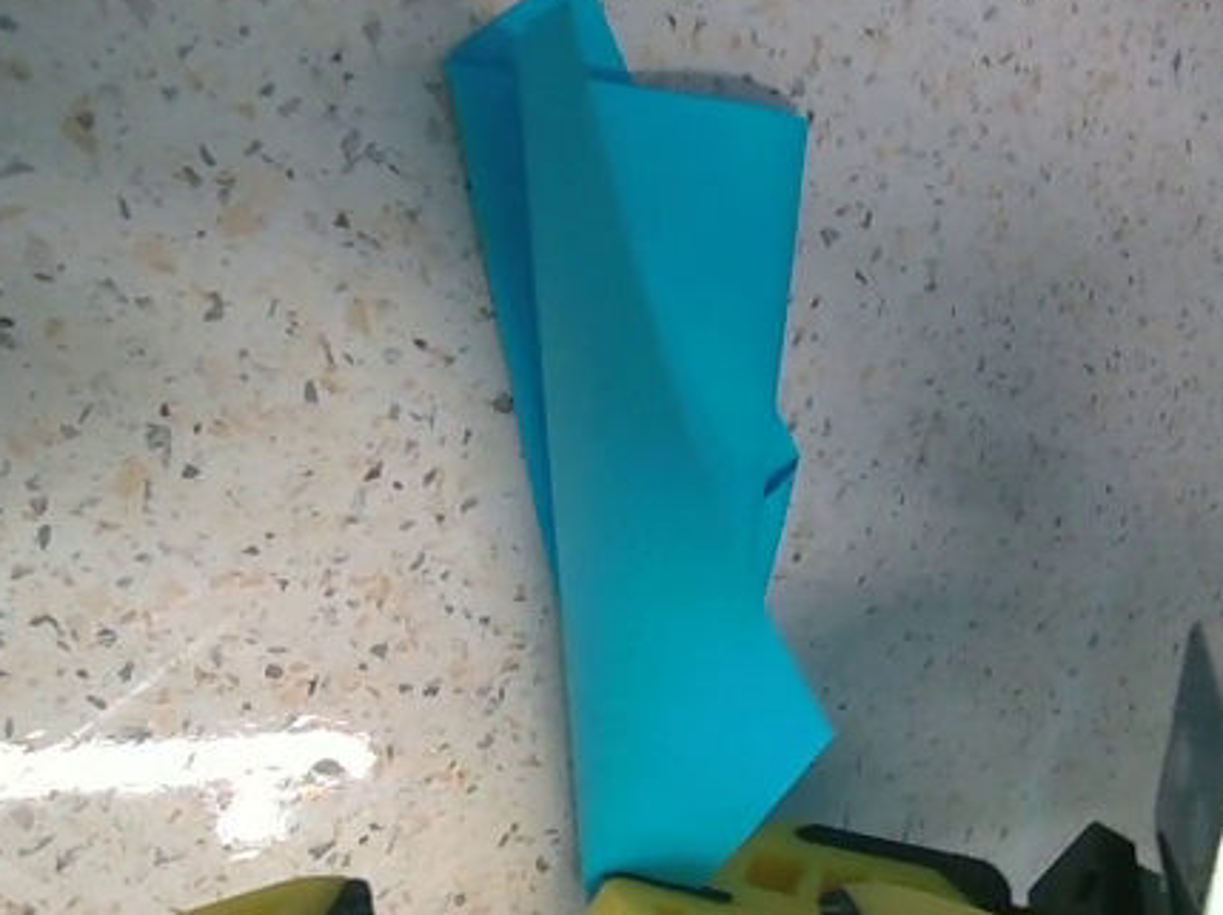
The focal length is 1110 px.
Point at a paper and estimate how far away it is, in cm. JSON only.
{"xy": [634, 212], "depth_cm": 16.9}
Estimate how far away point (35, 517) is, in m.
0.14
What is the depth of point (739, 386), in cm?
19.0
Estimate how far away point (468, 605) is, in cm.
17.6
